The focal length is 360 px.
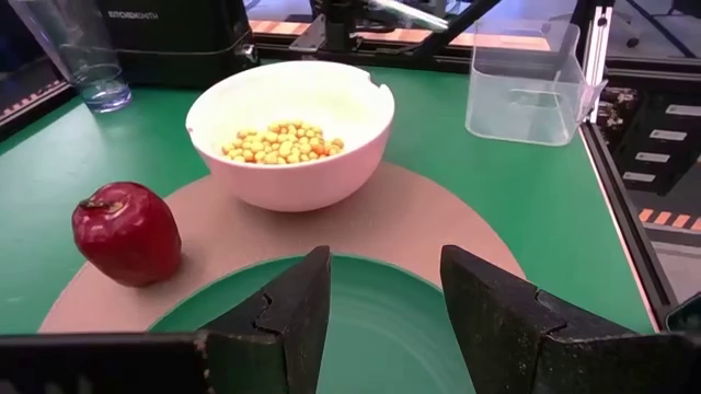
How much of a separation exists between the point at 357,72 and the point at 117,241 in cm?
26.3

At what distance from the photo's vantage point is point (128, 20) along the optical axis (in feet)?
1.576

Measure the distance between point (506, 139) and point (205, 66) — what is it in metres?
0.429

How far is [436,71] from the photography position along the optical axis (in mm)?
575

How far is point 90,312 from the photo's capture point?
0.278 metres

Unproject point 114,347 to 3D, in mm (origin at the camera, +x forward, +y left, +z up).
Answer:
(35, 24, -15)

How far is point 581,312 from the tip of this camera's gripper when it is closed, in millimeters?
55

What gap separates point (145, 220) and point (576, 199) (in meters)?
0.393

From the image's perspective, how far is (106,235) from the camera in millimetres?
240

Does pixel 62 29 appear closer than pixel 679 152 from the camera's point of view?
Yes

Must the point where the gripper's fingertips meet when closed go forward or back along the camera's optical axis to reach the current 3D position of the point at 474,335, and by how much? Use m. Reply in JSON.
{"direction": "back", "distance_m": 0.027}

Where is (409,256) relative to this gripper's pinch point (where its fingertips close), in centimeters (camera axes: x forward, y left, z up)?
(20.3, -3.8, -3.0)

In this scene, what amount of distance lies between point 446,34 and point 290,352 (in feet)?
1.883

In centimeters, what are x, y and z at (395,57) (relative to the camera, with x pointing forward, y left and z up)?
(58.1, -6.9, 23.5)

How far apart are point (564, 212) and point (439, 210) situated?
123mm

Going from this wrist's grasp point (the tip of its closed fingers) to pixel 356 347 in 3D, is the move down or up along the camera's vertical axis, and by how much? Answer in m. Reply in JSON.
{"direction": "down", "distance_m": 0.080}

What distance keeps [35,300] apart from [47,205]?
128 millimetres

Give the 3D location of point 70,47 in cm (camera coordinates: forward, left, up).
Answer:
(44.9, 36.3, 19.6)

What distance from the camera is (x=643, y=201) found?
2.104ft

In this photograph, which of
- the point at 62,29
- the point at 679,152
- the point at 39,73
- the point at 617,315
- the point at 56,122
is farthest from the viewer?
the point at 39,73

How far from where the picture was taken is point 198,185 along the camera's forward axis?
0.383 meters

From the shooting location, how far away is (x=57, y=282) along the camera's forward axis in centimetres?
30.1

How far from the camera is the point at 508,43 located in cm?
54.2

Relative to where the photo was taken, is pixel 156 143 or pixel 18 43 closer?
pixel 156 143

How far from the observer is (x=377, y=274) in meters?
0.258

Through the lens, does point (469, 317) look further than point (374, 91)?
No

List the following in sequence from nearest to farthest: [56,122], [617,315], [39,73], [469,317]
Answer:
1. [469,317]
2. [617,315]
3. [56,122]
4. [39,73]
